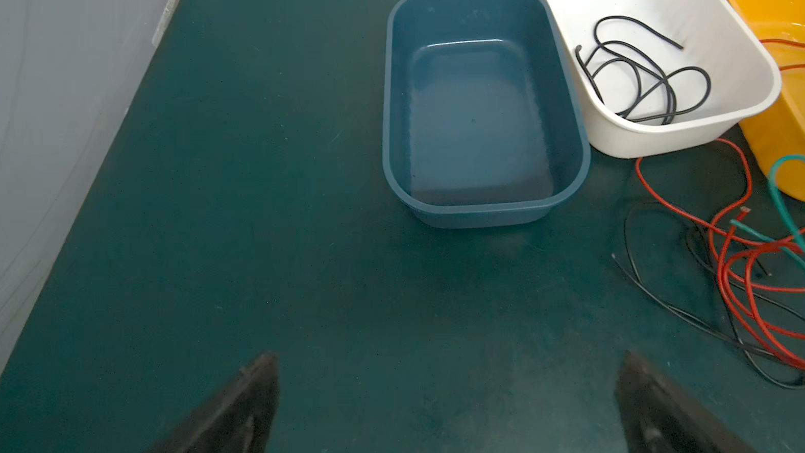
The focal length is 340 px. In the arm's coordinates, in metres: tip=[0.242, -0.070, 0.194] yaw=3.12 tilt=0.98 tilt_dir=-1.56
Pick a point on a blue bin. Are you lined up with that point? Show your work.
Blue bin: at (487, 150)
Going straight down, the gripper lands at: (450, 383)
Offset right in the image ≈ 0.039 m
Offset up in the image ≈ 0.191 m
Image right, in the arm's axes = (cos(yaw), sin(yaw)) = (cos(3.12), sin(3.12)) = (-1.000, 0.022)
Image up, in the arm's axes = (-sin(yaw), cos(yaw)) = (-0.022, -1.000)
Move = offset right · image right + offset up · image up = 0.039 · (-1.000, 0.022) + 0.191 · (-0.022, -1.000) = (-0.043, -0.190) m
Goal = tip + move = (0.242, -0.070) + (-0.043, -0.190) = (0.199, -0.260) m
Distance to move = √((-0.043)² + (-0.190)²) = 0.195 m
Lined up (within 0.02 m)? 0.195 ≥ 0.02, so no
